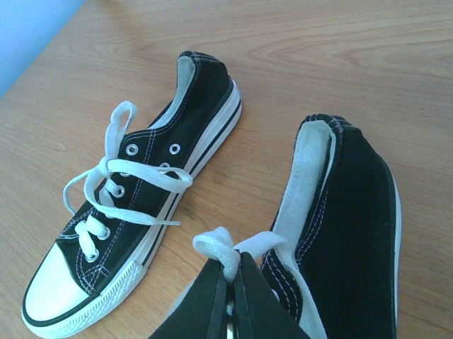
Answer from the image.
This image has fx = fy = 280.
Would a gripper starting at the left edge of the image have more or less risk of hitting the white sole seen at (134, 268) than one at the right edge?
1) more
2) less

1

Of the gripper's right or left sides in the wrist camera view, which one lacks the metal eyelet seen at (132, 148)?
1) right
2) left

1

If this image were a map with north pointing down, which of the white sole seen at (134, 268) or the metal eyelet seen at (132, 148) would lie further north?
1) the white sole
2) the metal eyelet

1

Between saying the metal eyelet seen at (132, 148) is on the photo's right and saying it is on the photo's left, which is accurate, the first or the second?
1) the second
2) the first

1

